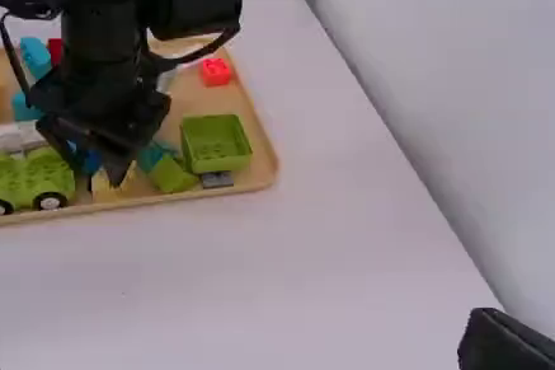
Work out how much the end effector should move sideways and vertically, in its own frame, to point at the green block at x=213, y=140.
left: 14 mm; down: 140 mm
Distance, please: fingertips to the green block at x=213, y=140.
428 mm
